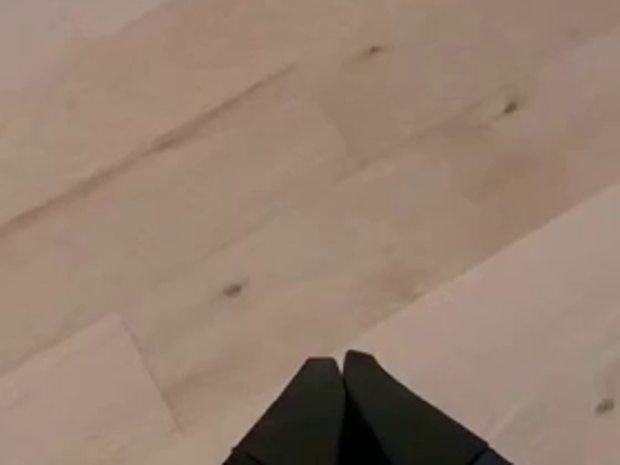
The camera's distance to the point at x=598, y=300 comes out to 225mm.
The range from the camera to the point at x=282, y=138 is 247mm.
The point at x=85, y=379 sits 220mm from the camera.
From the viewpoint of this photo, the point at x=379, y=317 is 224mm away.
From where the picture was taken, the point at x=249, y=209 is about 238mm away.
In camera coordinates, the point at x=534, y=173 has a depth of 240mm.
